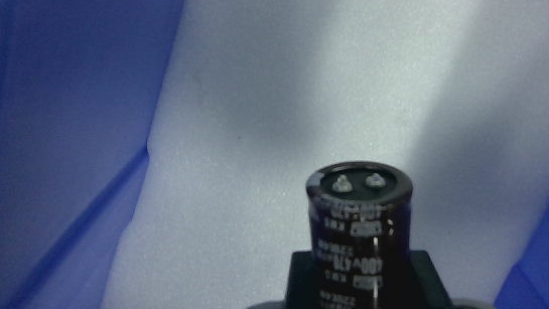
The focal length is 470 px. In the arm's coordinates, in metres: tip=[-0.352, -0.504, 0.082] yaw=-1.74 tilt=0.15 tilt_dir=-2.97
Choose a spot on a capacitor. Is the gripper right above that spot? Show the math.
Capacitor: at (359, 198)
Going straight down, the gripper lands at: (360, 279)
Offset right in the image ≈ -0.001 m
Offset up in the image ≈ 0.037 m
Image right, in the arm's axes = (cos(yaw), sin(yaw)) = (cos(-1.74), sin(-1.74)) = (-0.168, -0.986)
Image up, in the arm's axes = (-sin(yaw), cos(yaw)) = (0.986, -0.168)
Move = offset right · image right + offset up · image up = -0.001 · (-0.168, -0.986) + 0.037 · (0.986, -0.168) = (0.037, -0.005) m
New position = tip + move = (-0.352, -0.504) + (0.037, -0.005) = (-0.315, -0.509) m
Length of the move = √(0.037² + (-0.005)²) = 0.037 m
Lined up (within 0.02 m)? 0.037 ≥ 0.02, so no
